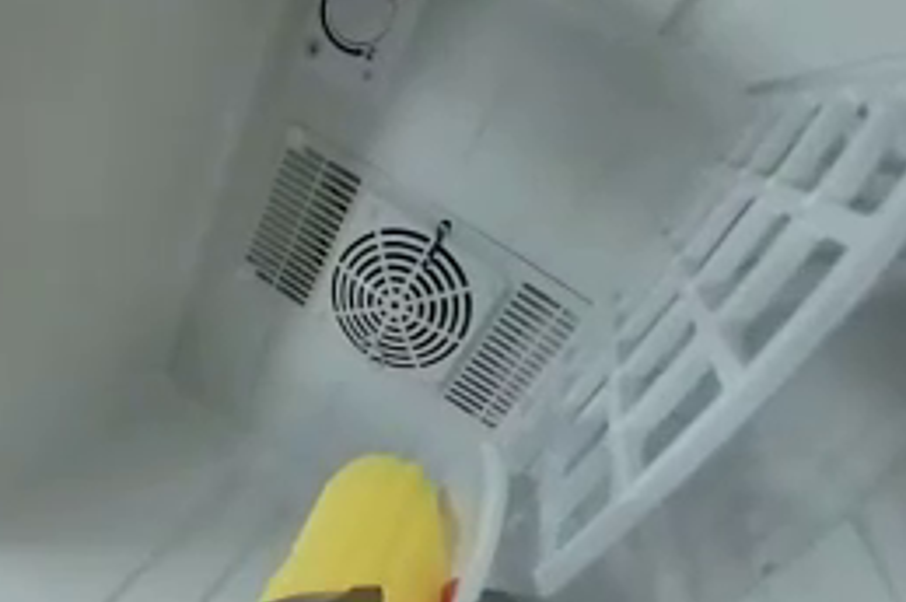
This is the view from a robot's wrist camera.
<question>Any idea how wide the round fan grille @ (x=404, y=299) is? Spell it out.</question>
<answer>eight centimetres</answer>
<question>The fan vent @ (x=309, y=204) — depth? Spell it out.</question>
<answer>twenty-eight centimetres</answer>
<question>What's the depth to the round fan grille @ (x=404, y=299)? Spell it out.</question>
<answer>twenty-eight centimetres</answer>
